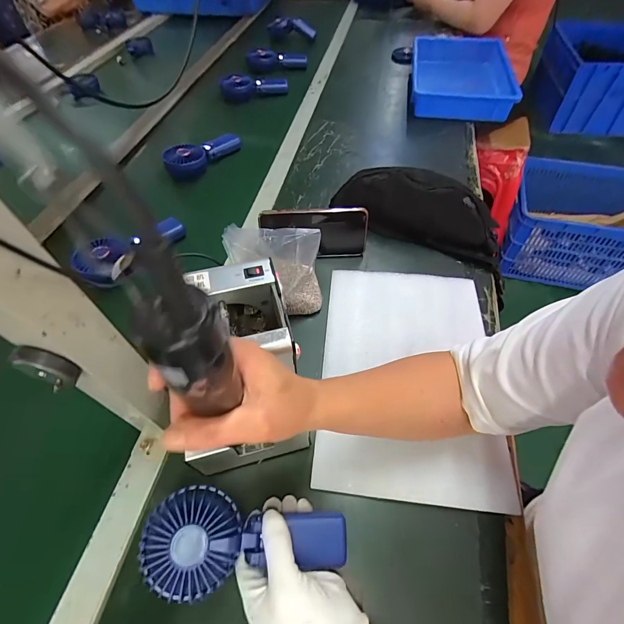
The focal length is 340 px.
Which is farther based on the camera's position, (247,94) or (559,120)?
(559,120)

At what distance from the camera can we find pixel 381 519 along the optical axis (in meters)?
0.364

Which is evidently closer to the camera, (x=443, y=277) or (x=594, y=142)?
(x=443, y=277)

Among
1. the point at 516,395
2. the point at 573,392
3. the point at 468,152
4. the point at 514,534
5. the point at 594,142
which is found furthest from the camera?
the point at 594,142

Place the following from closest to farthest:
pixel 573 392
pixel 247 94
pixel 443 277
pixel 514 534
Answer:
pixel 573 392
pixel 514 534
pixel 443 277
pixel 247 94

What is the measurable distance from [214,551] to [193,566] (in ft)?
0.060

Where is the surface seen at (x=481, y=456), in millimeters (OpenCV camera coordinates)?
(192, 164, 391)

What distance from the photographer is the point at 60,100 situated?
918 mm

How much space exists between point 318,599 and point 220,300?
27.8 cm

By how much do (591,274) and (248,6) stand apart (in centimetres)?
168.7

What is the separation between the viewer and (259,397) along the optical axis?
233 millimetres

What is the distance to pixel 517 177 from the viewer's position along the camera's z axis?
1120 millimetres

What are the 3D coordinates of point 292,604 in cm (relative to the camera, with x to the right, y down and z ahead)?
(-1.6, 22.7, 26.7)

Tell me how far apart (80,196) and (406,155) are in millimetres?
672

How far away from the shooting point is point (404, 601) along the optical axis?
0.330m

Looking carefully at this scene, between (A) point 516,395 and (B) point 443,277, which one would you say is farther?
(B) point 443,277

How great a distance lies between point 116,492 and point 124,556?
0.063 m

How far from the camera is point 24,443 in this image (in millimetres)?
533

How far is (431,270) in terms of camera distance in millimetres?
565

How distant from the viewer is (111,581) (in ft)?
1.100

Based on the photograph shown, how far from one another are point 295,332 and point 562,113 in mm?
2179

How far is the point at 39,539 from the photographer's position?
495mm

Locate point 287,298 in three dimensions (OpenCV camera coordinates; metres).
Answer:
(-0.034, -0.019, 0.483)
